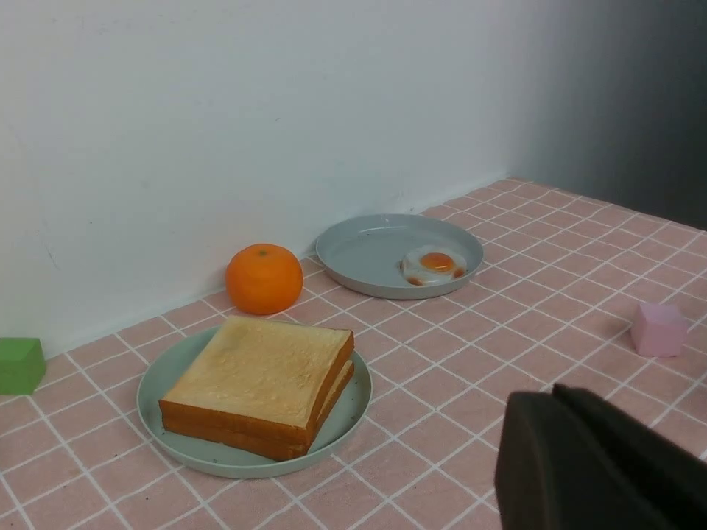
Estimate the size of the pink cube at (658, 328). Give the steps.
Real span: about 4.5 cm
Endpoints: (657, 356), (660, 305)
Span in pixels = sqrt((660 - 657)^2 + (356 - 305)^2) = 51 px
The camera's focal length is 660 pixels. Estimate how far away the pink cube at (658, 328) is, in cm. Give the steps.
Depth = focal length * real span / span in pixels = 660 * 4.5 / 51 = 58.2 cm
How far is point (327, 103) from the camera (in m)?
0.72
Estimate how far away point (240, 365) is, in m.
0.52
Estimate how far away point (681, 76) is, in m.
1.26
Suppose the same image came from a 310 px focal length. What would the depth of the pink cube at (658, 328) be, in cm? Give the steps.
Depth = focal length * real span / span in pixels = 310 * 4.5 / 51 = 27.4 cm
